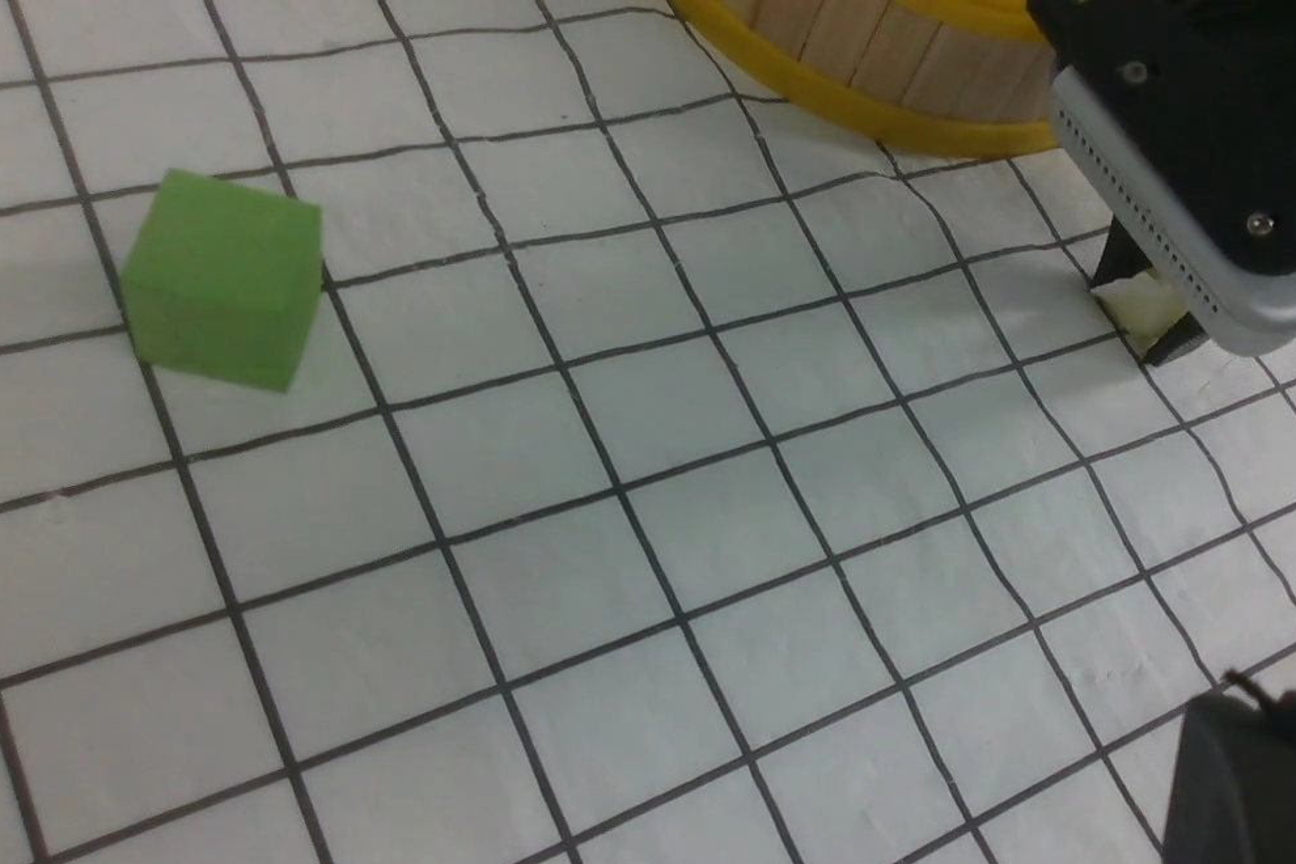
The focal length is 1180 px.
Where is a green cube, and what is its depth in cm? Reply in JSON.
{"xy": [223, 263], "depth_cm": 27.5}
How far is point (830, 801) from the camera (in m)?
0.299
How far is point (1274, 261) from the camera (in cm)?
27.0
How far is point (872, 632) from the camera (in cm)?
32.7
